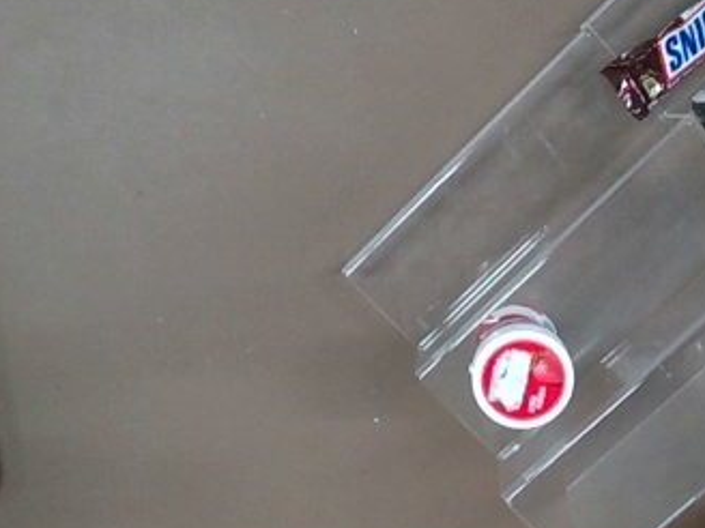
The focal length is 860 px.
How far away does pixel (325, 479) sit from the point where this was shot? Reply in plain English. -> The camera sees pixel (325, 479) at a depth of 63.0 centimeters.
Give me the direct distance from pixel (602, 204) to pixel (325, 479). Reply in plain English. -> The distance from pixel (602, 204) to pixel (325, 479) is 28.3 centimeters.
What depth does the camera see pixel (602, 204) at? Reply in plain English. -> Pixel (602, 204) has a depth from the camera of 56.6 centimeters.
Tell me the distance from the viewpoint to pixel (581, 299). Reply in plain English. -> The depth at pixel (581, 299) is 58.5 centimeters.
